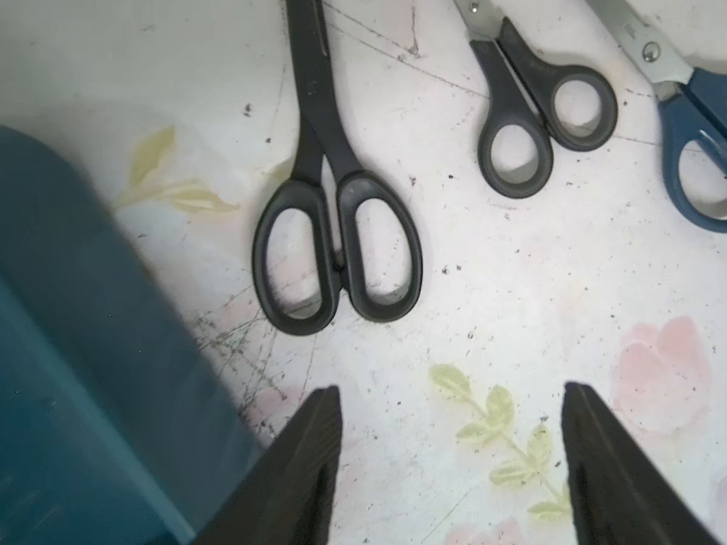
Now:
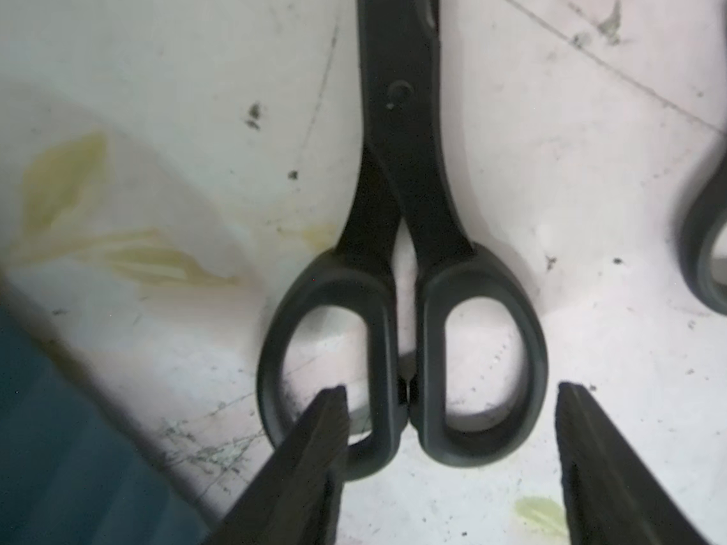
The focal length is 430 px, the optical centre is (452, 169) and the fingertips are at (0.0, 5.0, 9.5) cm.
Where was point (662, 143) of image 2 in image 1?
[456, 105]
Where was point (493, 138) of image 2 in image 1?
[368, 111]
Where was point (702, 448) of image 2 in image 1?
[544, 312]
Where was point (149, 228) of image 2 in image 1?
[193, 177]
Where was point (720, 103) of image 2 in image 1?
[480, 81]
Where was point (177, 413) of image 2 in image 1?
[205, 305]
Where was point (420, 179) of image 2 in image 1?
[331, 131]
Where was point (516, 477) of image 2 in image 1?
[425, 345]
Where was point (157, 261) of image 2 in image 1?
[197, 198]
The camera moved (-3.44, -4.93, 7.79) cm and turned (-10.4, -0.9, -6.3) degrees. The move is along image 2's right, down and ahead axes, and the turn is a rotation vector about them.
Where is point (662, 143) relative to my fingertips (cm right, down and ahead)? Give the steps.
Match in image 1: (456, 105)
Lens distortion: small
Without the rotation = (456, 105) rotated by (10.4, 0.9, 6.3) degrees = (475, 23)
Shift in x = 475 - 662 = -187 px
Pixels from centre = 475 - 452 = 23 px
Depth = (focal length * move right - pixels from centre * move ahead) / shift = (430 * (-3.44) - 23 * 7.79) / (-187) = (-1479.2 - 179.17) / (-187) = -1658.37 / (-187) = 8.9 cm
Right of the camera = (x - centre x) * depth / focal length = (662 - 452) * 8.9 / 430 = 4.3 cm
Down from the camera = (y - centre y) * depth / focal length = (143 - 169) * 8.9 / 430 = -0.5 cm
From the fingertips = (right, down, depth) - fingertips = (4.3, -0.5, 8.9) - (0.0, 5.0, 9.5) = (4.3, -5.5, -0.6) cm
Would closing now pinch that exact spot? no
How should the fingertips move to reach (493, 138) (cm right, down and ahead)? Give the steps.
Match in image 1: (368, 111)
Lens distortion: small
Without the rotation = (368, 111) rotated by (10.4, 0.9, 6.3) degrees = (383, 20)
Shift in y = 20 - 138 = -118 px
Pixels from centre = 20 - 169 = -149 px
Depth = (focal length * move down - pixels from centre * move ahead) / shift = (430 * (-4.93) - (-149) * 7.79) / (-118) = (-2119.9 - (-1160.71)) / (-118) = -959.19 / (-118) = 8.1 cm
Right of the camera = (x - centre x) * depth / focal length = (493 - 452) * 8.1 / 430 = 0.8 cm
Down from the camera = (y - centre y) * depth / focal length = (138 - 169) * 8.1 / 430 = -0.6 cm
From the fingertips = (right, down, depth) - fingertips = (0.8, -0.6, 8.1) - (0.0, 5.0, 9.5) = (0.8, -5.6, -1.4) cm
Would closing now pinch that exact spot? no
